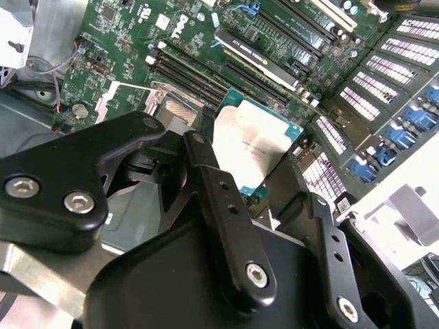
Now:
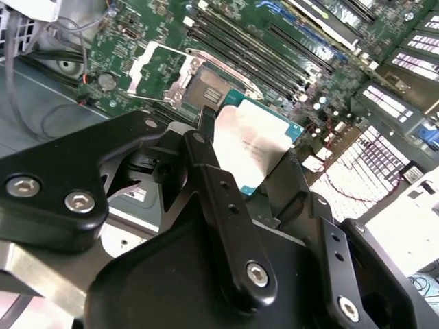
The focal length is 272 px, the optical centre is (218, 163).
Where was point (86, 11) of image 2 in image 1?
[57, 48]
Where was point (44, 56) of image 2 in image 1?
[22, 86]
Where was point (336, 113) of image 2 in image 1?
hidden
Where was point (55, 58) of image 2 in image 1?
[33, 88]
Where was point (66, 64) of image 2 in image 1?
[42, 94]
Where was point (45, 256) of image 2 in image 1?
on the gripper
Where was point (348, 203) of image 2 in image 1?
hidden
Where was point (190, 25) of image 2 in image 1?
[151, 62]
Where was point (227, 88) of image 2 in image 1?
[191, 116]
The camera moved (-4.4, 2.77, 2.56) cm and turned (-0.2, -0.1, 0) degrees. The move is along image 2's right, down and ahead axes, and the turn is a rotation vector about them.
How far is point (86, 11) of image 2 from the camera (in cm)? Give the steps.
Match in image 1: (57, 48)
Lens distortion: small
With the camera's turn undone = (57, 48) rotated by (0.2, 0.1, 0) degrees = (57, 47)
Disparity in y = 47 - 11 = 36 px
Pixels from centre = 47 - 163 = -116 px
Depth = (focal length · move down - pixels from centre · move ahead) / disparity = (272 · 2.77 - (-116) · 2.56) / 36 = (753.44 - (-296.96)) / 36 = 1050.4 / 36 = 29.2 cm
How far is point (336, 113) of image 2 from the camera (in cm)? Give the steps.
Match in image 1: hidden, so can't triangulate
Depth by eye ≈ 32.3 cm
